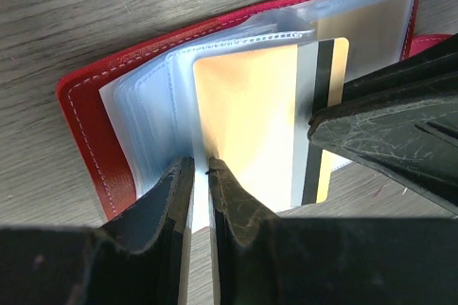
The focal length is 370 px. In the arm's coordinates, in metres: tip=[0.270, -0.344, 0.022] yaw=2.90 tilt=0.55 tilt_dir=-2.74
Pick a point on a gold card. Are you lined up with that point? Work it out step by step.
Gold card: pixel (250, 112)
Where the gripper would land: (189, 151)
Offset right in the picture: about 0.018 m
Offset up in the picture: about 0.023 m
Picture right, in the arm's axes = (cos(yaw), sin(yaw)) = (cos(2.90), sin(2.90)) = (-0.971, 0.239)
Picture up, in the arm's axes = (-sin(yaw), cos(yaw)) = (-0.239, -0.971)
Move = offset right * picture right + offset up * picture up = 0.018 * (-0.971, 0.239) + 0.023 * (-0.239, -0.971) = (-0.023, -0.018) m
New position = tip + move = (0.270, -0.344) + (-0.023, -0.018) = (0.247, -0.362) m
Length of the move = sqrt((-0.023)^2 + (-0.018)^2) = 0.029 m
Lined up (within 0.02 m)? 0.029 >= 0.02, so no
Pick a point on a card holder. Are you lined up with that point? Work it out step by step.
Card holder: pixel (88, 135)
Where the gripper would land: (189, 151)
Offset right in the picture: about -0.039 m
Offset up in the picture: about 0.022 m
Picture right, in the arm's axes = (cos(yaw), sin(yaw)) = (cos(2.90), sin(2.90)) = (-0.971, 0.239)
Picture up, in the arm's axes = (-sin(yaw), cos(yaw)) = (-0.239, -0.971)
Move = offset right * picture right + offset up * picture up = -0.039 * (-0.971, 0.239) + 0.022 * (-0.239, -0.971) = (0.033, -0.031) m
New position = tip + move = (0.270, -0.344) + (0.033, -0.031) = (0.303, -0.375) m
Length of the move = sqrt(0.033^2 + (-0.031)^2) = 0.045 m
Lined up (within 0.02 m)? 0.045 >= 0.02, so no
